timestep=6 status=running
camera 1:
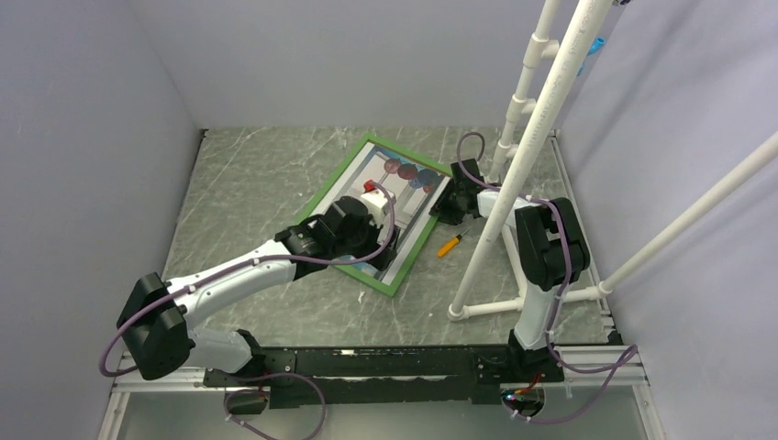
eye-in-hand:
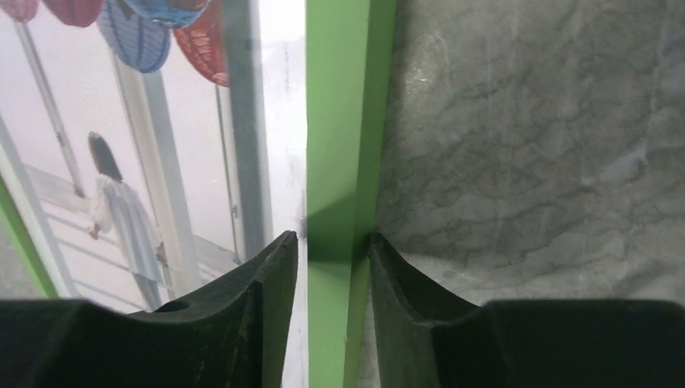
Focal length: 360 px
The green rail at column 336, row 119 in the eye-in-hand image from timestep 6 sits 11.4cm from the camera.
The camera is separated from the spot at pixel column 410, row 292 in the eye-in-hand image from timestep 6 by 8.3cm.
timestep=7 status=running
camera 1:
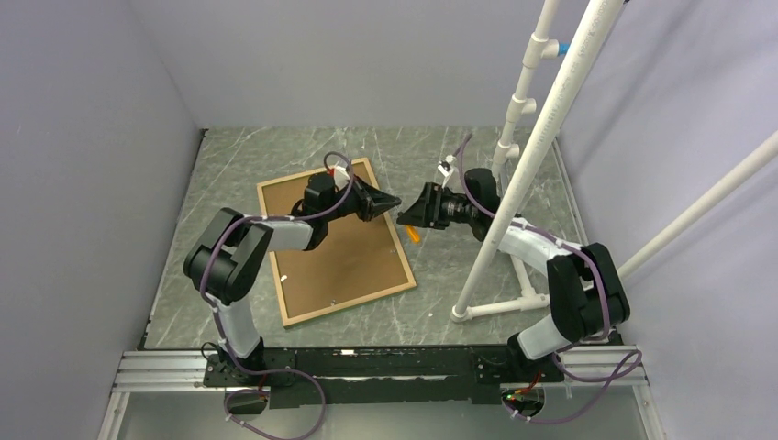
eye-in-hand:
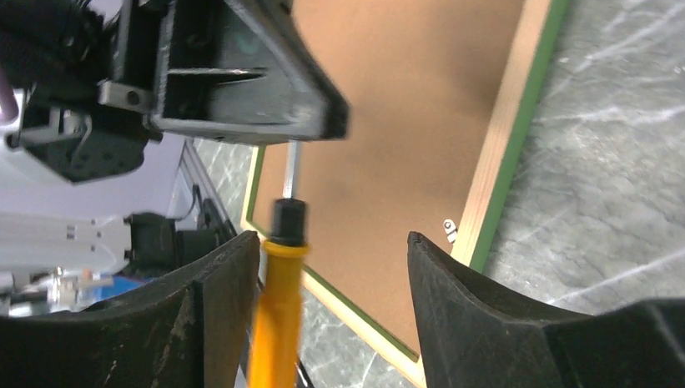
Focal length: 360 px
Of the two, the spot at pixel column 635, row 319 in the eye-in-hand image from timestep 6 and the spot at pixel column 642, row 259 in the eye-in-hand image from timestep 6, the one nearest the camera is the spot at pixel column 635, row 319 in the eye-in-hand image from timestep 6.
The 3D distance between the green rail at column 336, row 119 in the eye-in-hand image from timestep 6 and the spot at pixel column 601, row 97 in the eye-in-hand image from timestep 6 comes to 7.4cm.
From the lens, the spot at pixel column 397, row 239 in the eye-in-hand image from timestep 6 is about 14.7cm away.
